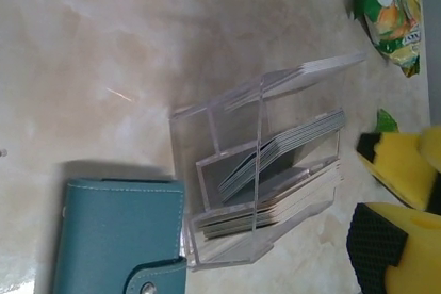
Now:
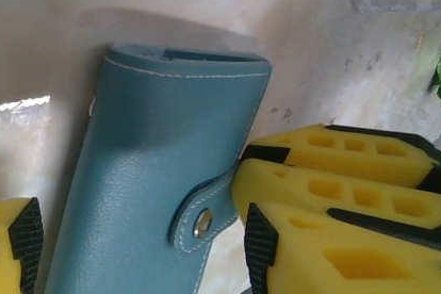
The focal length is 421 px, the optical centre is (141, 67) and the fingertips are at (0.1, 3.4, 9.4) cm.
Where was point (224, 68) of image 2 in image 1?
[143, 186]
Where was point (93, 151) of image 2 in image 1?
[63, 239]
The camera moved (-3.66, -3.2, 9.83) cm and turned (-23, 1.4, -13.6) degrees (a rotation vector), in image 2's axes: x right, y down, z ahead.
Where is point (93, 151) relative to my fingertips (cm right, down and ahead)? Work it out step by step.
In image 1: (63, 239)
Lens distortion: small
With the camera's turn undone = (63, 239) rotated by (23, -1.4, 13.6) degrees = (41, 41)
Disparity in y = 41 − 151 = -110 px
Pixels from centre = 41 − 67 = -26 px
Depth = (focal length × move down − pixels from centre × move ahead) ÷ disparity = (421 × (-3.2) − (-26) × 9.83) ÷ (-110) = (-1347.2 − (-255.58)) ÷ (-110) = -1091.62 ÷ (-110) = 9.9 cm
Right of the camera = (x − centre x) × depth ÷ focal length = (93 − 141) × 9.9 ÷ 421 = -1.1 cm
Down from the camera = (y − centre y) × depth ÷ focal length = (151 − 67) × 9.9 ÷ 421 = 2.0 cm
Offset = (right, down, depth) − fingertips = (-1.1, 2.0, 9.9) − (0.1, 3.4, 9.4) = (-1.2, -1.4, 0.5) cm
Between the fingers? maybe
